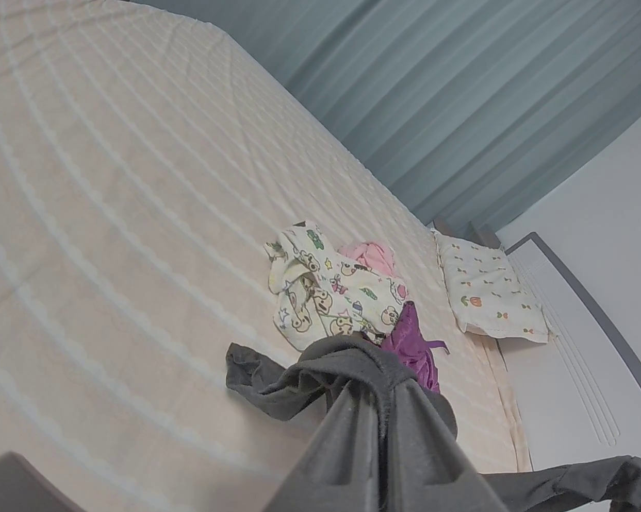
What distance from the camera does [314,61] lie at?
1373mm

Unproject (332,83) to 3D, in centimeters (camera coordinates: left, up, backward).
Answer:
(-3.2, 101.4, -141.0)

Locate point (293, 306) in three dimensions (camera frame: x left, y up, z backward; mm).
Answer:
(44, -80, -426)

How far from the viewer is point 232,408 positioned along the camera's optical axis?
11.75 inches

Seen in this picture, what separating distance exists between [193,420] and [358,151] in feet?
5.183

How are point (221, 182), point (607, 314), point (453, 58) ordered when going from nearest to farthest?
point (221, 182), point (607, 314), point (453, 58)

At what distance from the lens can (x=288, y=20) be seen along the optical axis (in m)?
1.288

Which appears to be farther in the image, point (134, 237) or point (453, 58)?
point (453, 58)

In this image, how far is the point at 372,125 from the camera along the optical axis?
146.2cm

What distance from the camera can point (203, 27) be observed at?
994mm

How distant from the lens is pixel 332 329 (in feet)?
1.364

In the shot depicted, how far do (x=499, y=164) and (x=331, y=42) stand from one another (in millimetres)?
1258

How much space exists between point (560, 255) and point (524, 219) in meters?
0.496

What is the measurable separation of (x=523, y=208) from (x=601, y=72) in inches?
41.51

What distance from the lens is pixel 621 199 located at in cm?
75.2

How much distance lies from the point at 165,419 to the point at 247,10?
203.9 centimetres

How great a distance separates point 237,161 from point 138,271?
366 mm

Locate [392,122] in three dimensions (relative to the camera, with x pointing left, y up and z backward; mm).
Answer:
(-395, 783, -1418)

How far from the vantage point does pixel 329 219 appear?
2.362 ft

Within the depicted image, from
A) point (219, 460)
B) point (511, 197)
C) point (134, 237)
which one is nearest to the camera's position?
point (219, 460)

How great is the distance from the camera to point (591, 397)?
48.0 centimetres

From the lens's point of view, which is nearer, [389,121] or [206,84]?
[206,84]

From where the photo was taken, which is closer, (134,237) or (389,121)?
(134,237)
